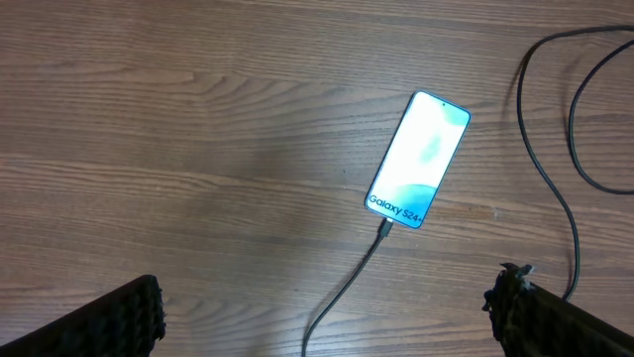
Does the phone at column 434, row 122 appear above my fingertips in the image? yes
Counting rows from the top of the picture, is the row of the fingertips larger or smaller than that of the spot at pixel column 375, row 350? smaller
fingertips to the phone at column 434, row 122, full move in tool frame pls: 14.1 centimeters right, 3.7 centimeters down and 30.9 centimeters forward
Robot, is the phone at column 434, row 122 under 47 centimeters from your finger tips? yes
